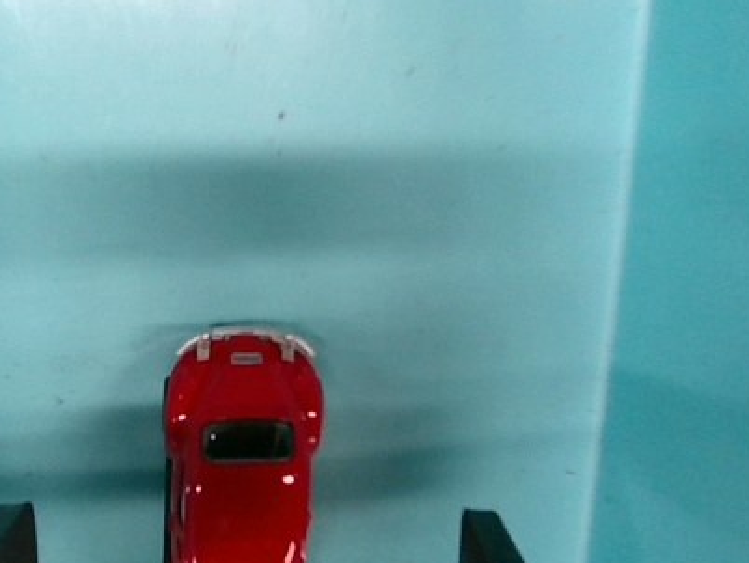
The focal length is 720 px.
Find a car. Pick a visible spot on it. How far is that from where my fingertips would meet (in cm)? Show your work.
Where the fingertips would meet: at (255, 528), depth ≈ 16.4 cm
Car: at (243, 411), depth ≈ 18.7 cm
Ahead = object depth - fingertip depth = 18.7 - 16.4 = 2.3 cm
Right of the fingertips ≈ -0.5 cm
Down from the fingertips ≈ -2.2 cm
Distance = √(ahead² + right² + down²) = √(2.3² + (-0.5)² + (-2.2)²) = 3.2 cm
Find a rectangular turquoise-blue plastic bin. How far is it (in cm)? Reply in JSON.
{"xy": [507, 105], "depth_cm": 21.4}
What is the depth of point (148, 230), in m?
0.207
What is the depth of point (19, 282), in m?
0.205
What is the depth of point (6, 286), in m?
0.205
